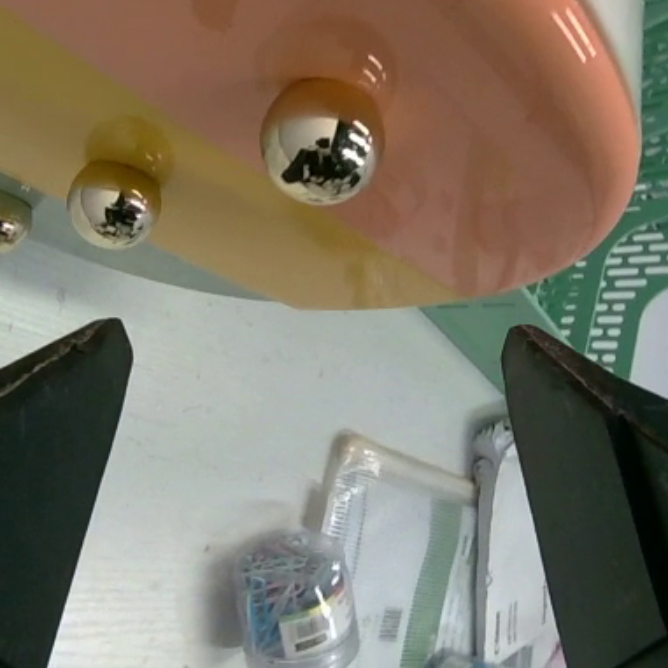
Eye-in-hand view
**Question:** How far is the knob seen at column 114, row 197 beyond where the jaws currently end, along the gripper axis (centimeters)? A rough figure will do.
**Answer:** Approximately 4 cm

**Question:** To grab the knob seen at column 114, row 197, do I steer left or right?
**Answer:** Left

